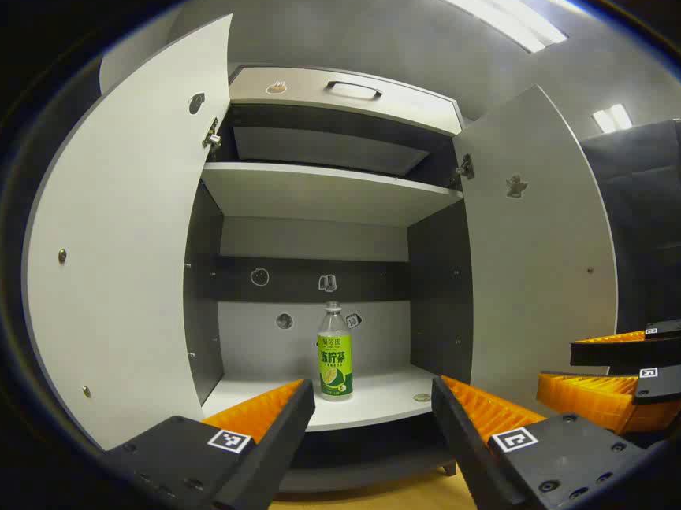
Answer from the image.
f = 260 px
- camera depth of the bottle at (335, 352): 41.3 cm
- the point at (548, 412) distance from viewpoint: 19.3 cm
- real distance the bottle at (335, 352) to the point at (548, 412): 37.5 cm
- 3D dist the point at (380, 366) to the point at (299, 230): 45.5 cm
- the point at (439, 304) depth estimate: 52.0 cm
